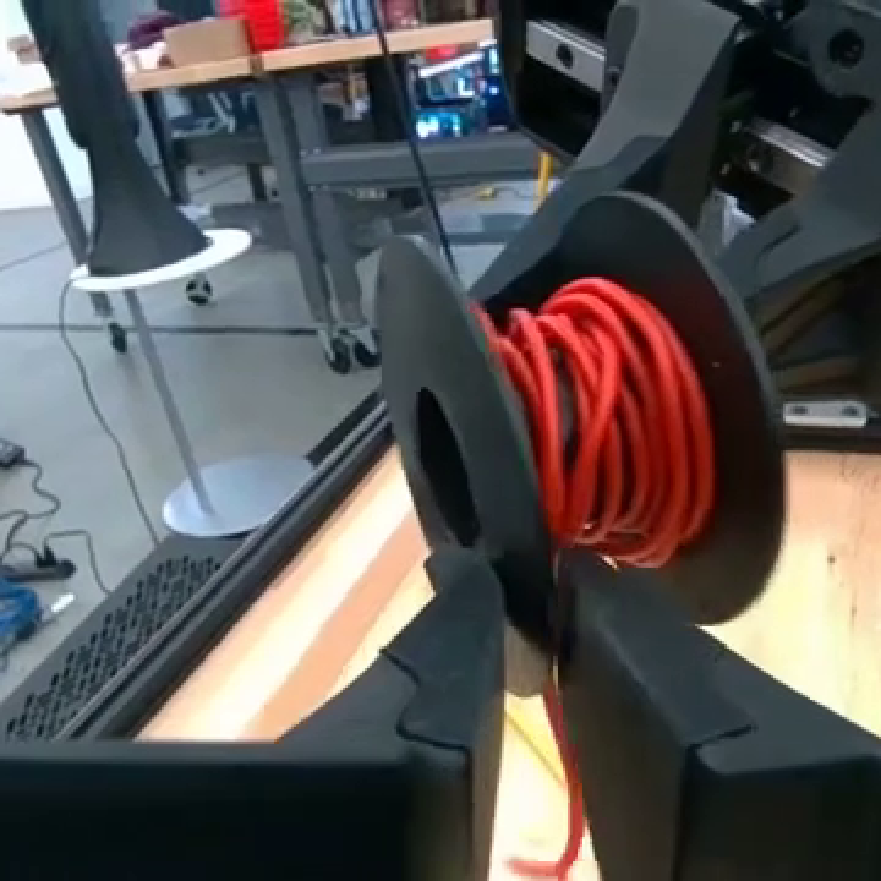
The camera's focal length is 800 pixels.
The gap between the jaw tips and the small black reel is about 6 cm.
